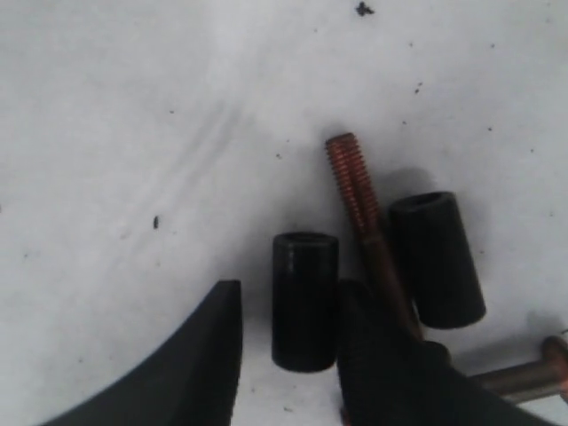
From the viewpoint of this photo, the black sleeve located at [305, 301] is 0.110 m away.
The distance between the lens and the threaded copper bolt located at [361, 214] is 0.118 m.
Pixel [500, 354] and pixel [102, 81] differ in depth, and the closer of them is pixel [102, 81].
